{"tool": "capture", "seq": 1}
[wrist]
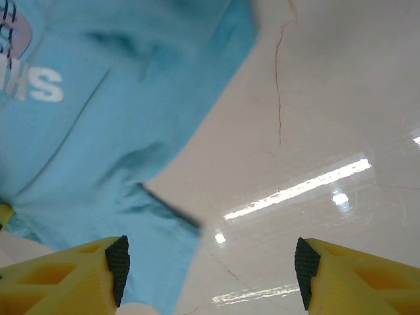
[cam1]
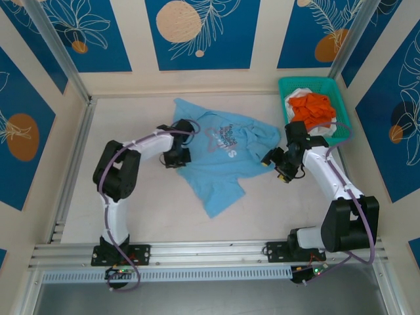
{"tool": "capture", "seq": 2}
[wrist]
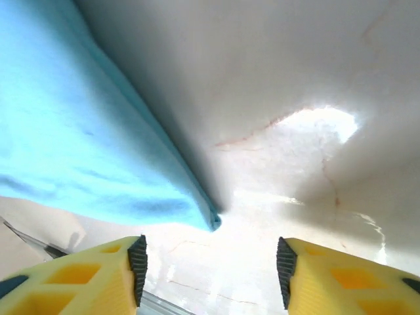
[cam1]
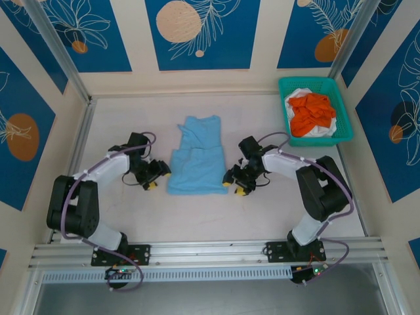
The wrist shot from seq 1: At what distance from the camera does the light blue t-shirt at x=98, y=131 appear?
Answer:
22.9 cm.
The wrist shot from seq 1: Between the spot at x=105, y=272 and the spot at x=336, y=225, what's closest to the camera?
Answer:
The spot at x=105, y=272.
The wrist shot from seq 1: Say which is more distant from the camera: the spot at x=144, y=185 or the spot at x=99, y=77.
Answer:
The spot at x=144, y=185.
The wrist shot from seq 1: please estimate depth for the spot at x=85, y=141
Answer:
24.1 cm.
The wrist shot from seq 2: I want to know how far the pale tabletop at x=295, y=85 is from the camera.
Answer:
6.6 cm.
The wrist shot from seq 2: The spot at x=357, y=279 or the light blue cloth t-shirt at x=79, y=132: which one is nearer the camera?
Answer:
The spot at x=357, y=279.
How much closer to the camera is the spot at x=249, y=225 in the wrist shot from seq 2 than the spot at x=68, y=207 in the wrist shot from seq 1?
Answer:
17.8 cm.
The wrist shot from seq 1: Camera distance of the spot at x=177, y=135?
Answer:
20.2 cm.
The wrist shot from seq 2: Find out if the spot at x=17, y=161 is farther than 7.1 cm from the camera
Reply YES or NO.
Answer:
YES.
